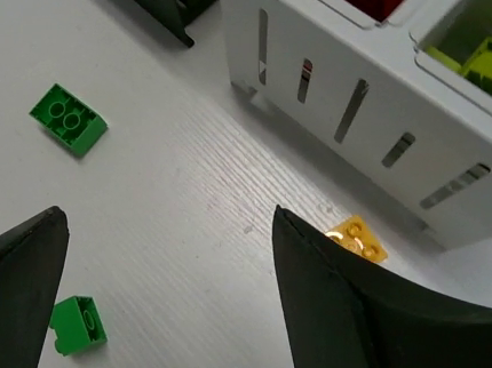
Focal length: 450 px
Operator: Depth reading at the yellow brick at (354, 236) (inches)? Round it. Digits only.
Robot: 11
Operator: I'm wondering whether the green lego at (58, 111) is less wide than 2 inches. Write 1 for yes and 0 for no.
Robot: 1
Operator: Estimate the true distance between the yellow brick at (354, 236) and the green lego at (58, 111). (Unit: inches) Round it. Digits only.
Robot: 9
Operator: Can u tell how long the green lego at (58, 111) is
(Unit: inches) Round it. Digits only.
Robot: 2
